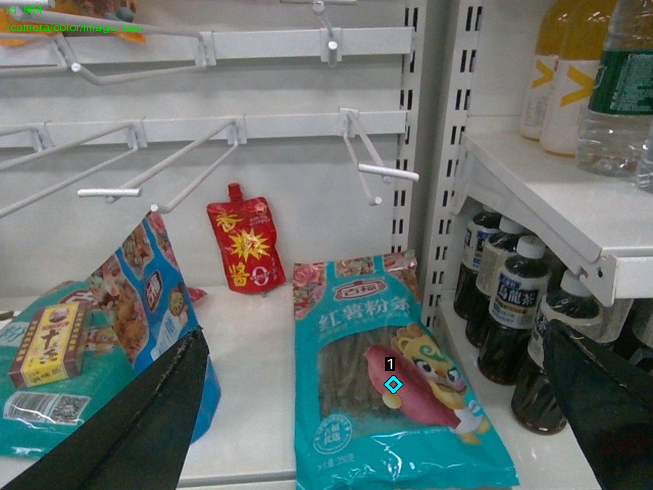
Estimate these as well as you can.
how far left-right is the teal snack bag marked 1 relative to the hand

Right by 5.5 centimetres.

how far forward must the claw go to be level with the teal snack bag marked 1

23.1 centimetres.

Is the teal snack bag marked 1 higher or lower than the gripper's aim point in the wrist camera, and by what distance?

Down by 27.1 centimetres.

